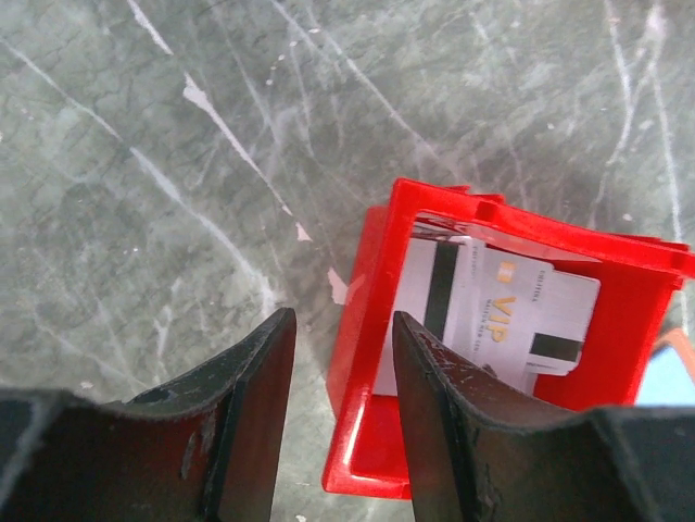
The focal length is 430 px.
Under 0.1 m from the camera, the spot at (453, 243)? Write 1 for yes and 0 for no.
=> 0
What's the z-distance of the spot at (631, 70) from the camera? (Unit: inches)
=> Roughly 9.5 in from the viewpoint.
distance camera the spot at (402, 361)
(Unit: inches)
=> Roughly 4.7 in.
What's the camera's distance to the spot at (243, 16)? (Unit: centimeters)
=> Its depth is about 20.1 cm.
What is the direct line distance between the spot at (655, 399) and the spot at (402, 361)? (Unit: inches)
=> I'd say 9.2 in.
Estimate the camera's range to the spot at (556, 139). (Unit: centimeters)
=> Close to 23.8 cm.
